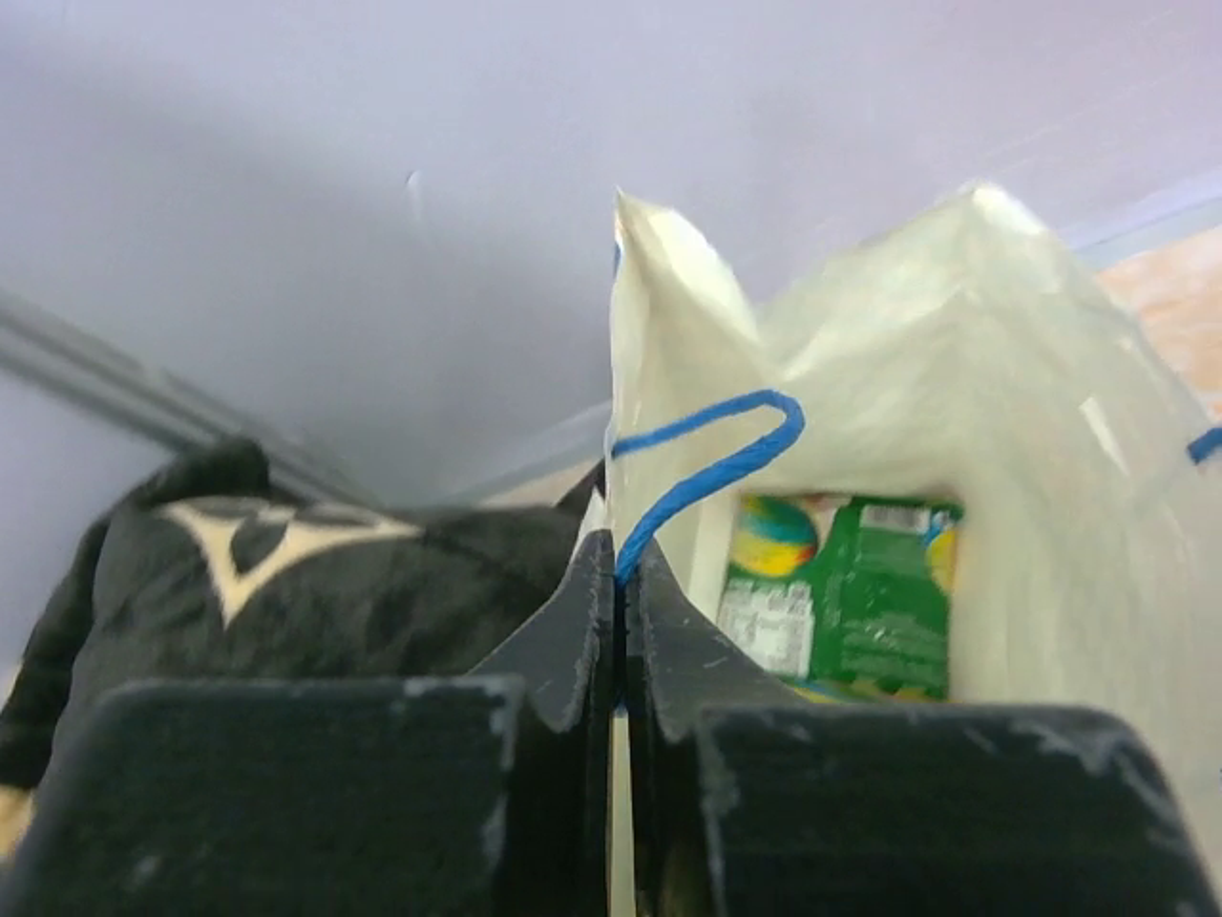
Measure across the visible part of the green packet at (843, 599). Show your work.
Real size: about 12.4 cm
Edges: (724, 590), (948, 607)
Apparent size = sqrt((948 - 724)^2 + (607 - 590)^2) = 225 px
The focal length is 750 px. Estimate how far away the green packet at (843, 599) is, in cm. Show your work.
Depth = focal length * real size / apparent size = 750 * 12.4 / 225 = 41.3 cm
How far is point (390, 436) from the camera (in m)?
0.61
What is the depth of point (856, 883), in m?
0.03
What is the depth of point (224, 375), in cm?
53.4
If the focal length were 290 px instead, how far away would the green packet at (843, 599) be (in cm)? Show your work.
Depth = focal length * real size / apparent size = 290 * 12.4 / 225 = 16.0 cm
